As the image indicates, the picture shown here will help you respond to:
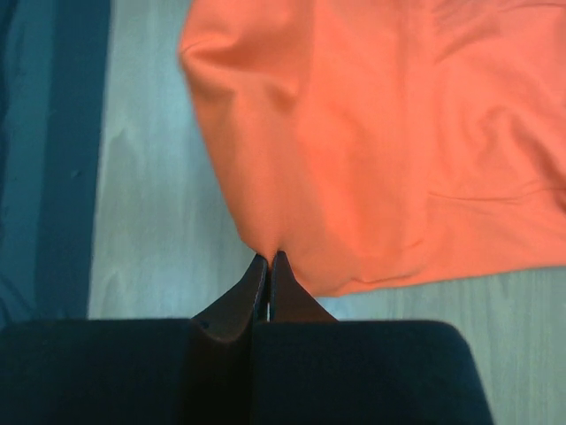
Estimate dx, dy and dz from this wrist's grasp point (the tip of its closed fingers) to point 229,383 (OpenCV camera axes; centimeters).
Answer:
(-0.3, 0.7, -9.5)

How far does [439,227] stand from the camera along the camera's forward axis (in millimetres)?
267

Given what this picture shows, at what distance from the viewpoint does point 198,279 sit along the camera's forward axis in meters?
0.258

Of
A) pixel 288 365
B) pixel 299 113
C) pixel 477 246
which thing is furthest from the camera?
pixel 477 246

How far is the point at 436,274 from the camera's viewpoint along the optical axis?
0.880 feet

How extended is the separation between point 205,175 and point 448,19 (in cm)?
22.5

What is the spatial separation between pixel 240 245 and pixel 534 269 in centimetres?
23.8

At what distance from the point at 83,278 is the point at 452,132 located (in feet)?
0.979

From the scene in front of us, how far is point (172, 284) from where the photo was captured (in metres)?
0.257

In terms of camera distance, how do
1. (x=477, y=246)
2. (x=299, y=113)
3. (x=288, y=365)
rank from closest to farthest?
(x=288, y=365), (x=299, y=113), (x=477, y=246)

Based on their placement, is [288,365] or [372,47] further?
[372,47]

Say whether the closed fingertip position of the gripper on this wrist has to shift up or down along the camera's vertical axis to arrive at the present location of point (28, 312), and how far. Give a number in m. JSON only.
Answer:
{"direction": "down", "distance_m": 0.050}

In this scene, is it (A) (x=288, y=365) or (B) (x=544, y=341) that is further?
(B) (x=544, y=341)

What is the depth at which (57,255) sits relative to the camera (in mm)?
251

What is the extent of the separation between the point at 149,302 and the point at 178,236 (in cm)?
5.2

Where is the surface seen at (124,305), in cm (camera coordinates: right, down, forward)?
(-11.7, 6.6, 25.3)

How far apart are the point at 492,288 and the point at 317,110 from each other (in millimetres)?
197

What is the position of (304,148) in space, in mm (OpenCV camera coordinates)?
(14, -48, 250)

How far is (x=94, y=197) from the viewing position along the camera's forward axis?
0.255 m

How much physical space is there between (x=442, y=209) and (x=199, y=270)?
0.623 ft

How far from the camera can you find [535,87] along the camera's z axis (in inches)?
10.77

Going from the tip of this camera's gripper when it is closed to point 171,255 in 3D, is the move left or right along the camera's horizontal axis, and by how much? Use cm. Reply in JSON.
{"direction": "left", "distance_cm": 7.9}

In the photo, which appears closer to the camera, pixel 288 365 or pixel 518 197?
pixel 288 365

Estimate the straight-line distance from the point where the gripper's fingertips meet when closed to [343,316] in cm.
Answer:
14.0

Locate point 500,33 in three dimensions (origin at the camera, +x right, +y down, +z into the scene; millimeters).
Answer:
(171, -145, 275)

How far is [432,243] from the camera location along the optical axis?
0.265 meters

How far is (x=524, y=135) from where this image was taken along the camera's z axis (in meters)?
0.270
